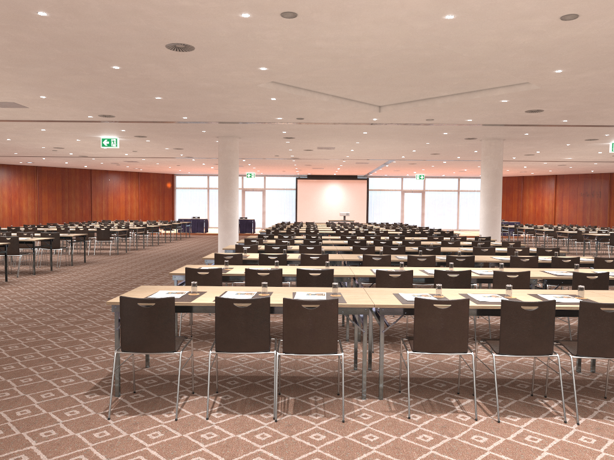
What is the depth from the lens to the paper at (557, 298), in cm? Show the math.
Edge pixels: (540, 298), (580, 299)
True size parallel to the image plane ~ 36.8 cm
Size in pixels = sqrt((580 - 540)**2 + (299 - 298)**2) = 40 px
Focal length ~ 530 px
Distance = focal length * true size / size in pixels = 530 * 36.8 / 40 = 487.6 cm
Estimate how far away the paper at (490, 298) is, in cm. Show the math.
Edge pixels: (467, 293), (507, 299)
True size parallel to the image plane ~ 36.8 cm
Size in pixels = sqrt((507 - 467)**2 + (299 - 293)**2) = 40 px
Distance = focal length * true size / size in pixels = 530 * 36.8 / 40 = 487.6 cm
